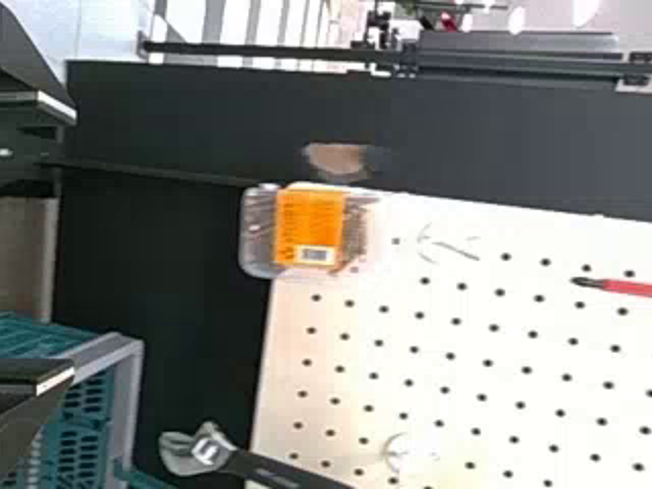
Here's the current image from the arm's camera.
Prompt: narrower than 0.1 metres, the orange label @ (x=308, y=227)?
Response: Yes.

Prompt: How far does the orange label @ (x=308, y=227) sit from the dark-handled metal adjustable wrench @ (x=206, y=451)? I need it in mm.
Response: approx 177 millimetres

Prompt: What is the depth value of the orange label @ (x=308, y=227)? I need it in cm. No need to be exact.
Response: It's about 29 centimetres away.

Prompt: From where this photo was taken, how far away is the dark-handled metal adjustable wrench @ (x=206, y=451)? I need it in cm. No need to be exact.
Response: Maybe 31 centimetres.

